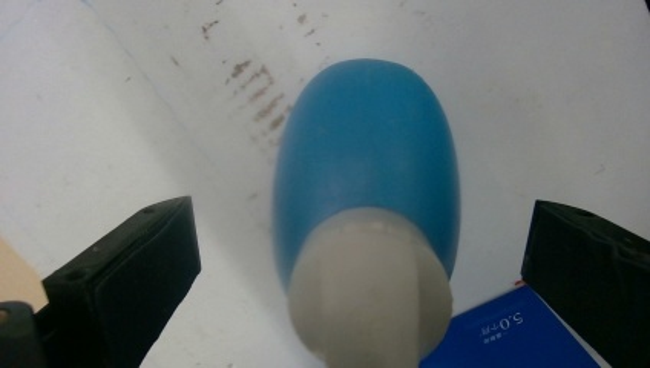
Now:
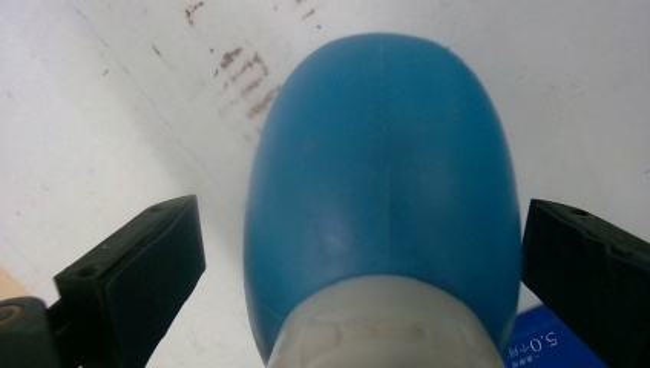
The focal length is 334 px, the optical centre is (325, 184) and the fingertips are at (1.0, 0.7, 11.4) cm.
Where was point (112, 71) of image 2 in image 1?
[134, 78]
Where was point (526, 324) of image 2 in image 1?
[499, 307]
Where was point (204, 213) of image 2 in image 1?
[206, 210]
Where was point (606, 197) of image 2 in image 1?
[564, 194]
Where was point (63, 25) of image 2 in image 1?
[93, 37]
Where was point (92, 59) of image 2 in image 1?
[117, 67]
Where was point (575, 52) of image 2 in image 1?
[534, 70]
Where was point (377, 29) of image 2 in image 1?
[368, 50]
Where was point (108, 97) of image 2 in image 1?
[129, 101]
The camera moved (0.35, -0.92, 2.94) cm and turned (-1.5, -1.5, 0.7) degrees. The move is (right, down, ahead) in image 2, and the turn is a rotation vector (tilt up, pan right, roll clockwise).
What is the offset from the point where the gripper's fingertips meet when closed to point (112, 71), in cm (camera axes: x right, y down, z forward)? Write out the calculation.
Same point in image 1: (134, 78)
Lens distortion: small
With the camera's turn undone = (134, 78) rotated by (1.5, 1.5, -0.7) degrees = (143, 72)
Shift in x = 143 - 112 = 31 px
Pixels from centre = 143 - 325 = -182 px
Depth = (focal length * move right - pixels from centre * move ahead) / shift = (334 * 0.35 - (-182) * 2.94) / 31 = (116.9 - (-535.08)) / 31 = 651.98 / 31 = 21.0 cm
Right of the camera = (x - centre x) * depth / focal length = (112 - 325) * 21.0 / 334 = -13.4 cm
Down from the camera = (y - centre y) * depth / focal length = (71 - 184) * 21.0 / 334 = -7.1 cm
Offset = (right, down, depth) - fingertips = (-13.4, -7.1, 21.0) - (1.0, 0.7, 11.4) = (-14.4, -7.8, 9.6) cm
Between the fingers? no
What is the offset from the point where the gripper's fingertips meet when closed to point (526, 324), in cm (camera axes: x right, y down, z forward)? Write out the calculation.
Same point in image 1: (499, 307)
Lens distortion: small
With the camera's turn undone = (499, 307) rotated by (1.5, 1.5, -0.7) degrees = (510, 297)
Shift in y = 297 - 324 = -27 px
Pixels from centre = 297 - 184 = 113 px
Depth = (focal length * move down - pixels from centre * move ahead) / shift = (334 * (-0.92) - 113 * 2.94) / (-27) = (-307.28 - 332.22) / (-27) = -639.5 / (-27) = 23.7 cm
Right of the camera ≈ 14.4 cm
Down from the camera ≈ 10.0 cm
Offset = (right, down, depth) - fingertips = (14.4, 10.0, 23.7) - (1.0, 0.7, 11.4) = (13.4, 9.3, 12.3) cm
Between the fingers? no
